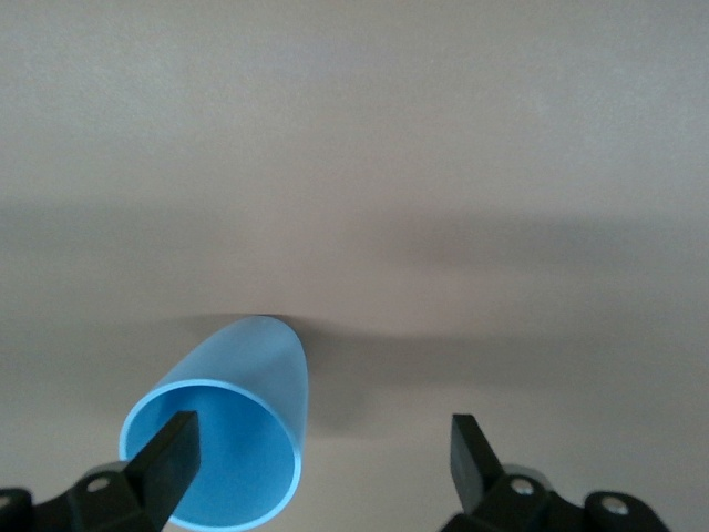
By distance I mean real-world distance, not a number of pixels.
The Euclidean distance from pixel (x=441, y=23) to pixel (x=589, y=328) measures 20.4 centimetres.
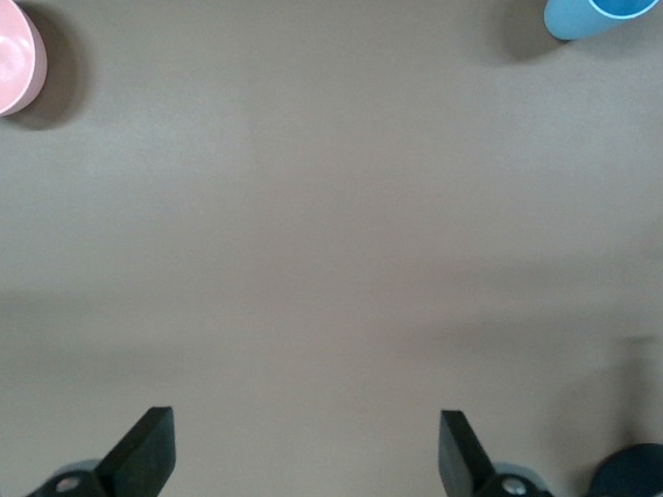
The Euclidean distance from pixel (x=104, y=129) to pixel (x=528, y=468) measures 66.9 centimetres.
